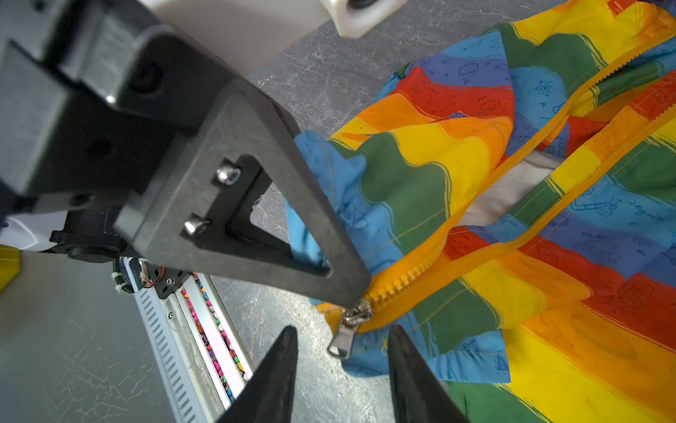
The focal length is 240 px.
1. With depth held fixed, what translation aligns the gripper with the small metal zipper slider? A rough figure will do.
right by 9 mm and up by 8 mm
